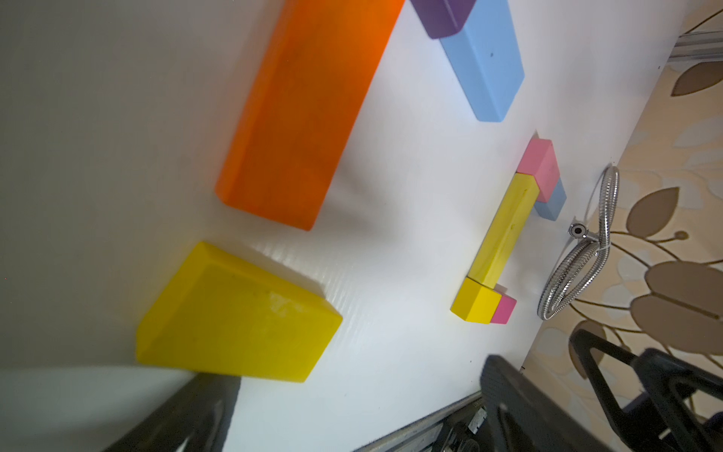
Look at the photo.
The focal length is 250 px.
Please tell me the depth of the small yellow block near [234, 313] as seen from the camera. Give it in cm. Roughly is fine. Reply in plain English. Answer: The small yellow block near [234, 313] lies at roughly 7 centimetres from the camera.
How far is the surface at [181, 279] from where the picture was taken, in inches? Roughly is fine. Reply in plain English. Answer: The distance from the camera to the surface at [181, 279] is 3 inches.
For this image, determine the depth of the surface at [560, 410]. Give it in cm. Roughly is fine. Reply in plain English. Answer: In camera coordinates, the surface at [560, 410] has a depth of 7 centimetres.
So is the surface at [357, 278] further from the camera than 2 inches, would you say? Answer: Yep.
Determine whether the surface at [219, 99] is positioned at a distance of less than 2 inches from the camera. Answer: Nope.
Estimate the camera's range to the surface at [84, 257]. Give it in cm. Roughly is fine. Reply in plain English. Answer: From the lens, the surface at [84, 257] is about 6 centimetres away.
